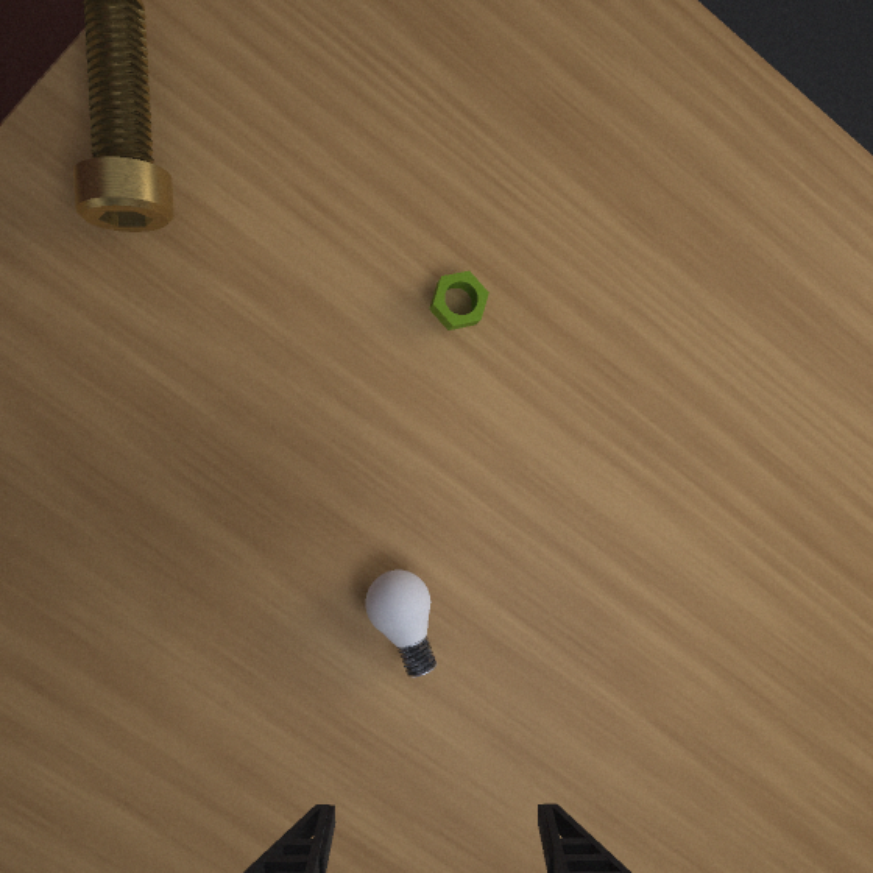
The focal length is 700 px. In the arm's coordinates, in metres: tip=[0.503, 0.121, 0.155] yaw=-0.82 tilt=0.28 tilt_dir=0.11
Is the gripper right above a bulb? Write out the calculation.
Bulb: at (402, 618)
Where the gripper would land: (380, 652)
Gap right in the picture ≈ 0.006 m
Gap up in the picture ≈ 0.018 m
Picture right, in the arm's axes = (cos(yaw), sin(yaw)) = (cos(-0.82), sin(-0.82)) = (0.682, -0.731)
Picture up, in the arm's axes = (-sin(yaw), cos(yaw)) = (0.731, 0.682)
Move = gap right * picture right + gap up * picture up = 0.006 * (0.682, -0.731) + 0.018 * (0.731, 0.682) = (0.017, 0.008) m
Goal = tip + move = (0.503, 0.121) + (0.017, 0.008) = (0.520, 0.129) m
Length of the move = sqrt(0.017^2 + 0.008^2) = 0.019 m
Lined up (within 0.02 m)? 0.019 < 0.02, so yes
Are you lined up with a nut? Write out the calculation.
Nut: at (471, 289)
Where the gripper would land: (380, 652)
Gap right in the picture ≈ 0.034 m
Gap up in the picture ≈ 0.138 m
Picture right, in the arm's axes = (cos(yaw), sin(yaw)) = (cos(-0.82), sin(-0.82)) = (0.682, -0.731)
Picture up, in the arm's axes = (-sin(yaw), cos(yaw)) = (0.731, 0.682)
Move = gap right * picture right + gap up * picture up = 0.034 * (0.682, -0.731) + 0.138 * (0.731, 0.682) = (0.124, 0.069) m
Goal = tip + move = (0.503, 0.121) + (0.124, 0.069) = (0.627, 0.190) m
Length of the move = sqrt(0.124^2 + 0.069^2) = 0.142 m
Lined up (within 0.02 m)? 0.142 >= 0.02, so no
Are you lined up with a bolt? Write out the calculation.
Bolt: at (120, 125)
Where the gripper would land: (380, 652)
Gap right in the picture ≈ -0.088 m
Gap up in the picture ≈ 0.184 m
Picture right, in the arm's axes = (cos(yaw), sin(yaw)) = (cos(-0.82), sin(-0.82)) = (0.682, -0.731)
Picture up, in the arm's axes = (-sin(yaw), cos(yaw)) = (0.731, 0.682)
Move = gap right * picture right + gap up * picture up = -0.088 * (0.682, -0.731) + 0.184 * (0.731, 0.682) = (0.074, 0.190) m
Goal = tip + move = (0.503, 0.121) + (0.074, 0.190) = (0.577, 0.311) m
Length of the move = sqrt(0.074^2 + 0.190^2) = 0.204 m
Lined up (within 0.02 m)? 0.204 >= 0.02, so no
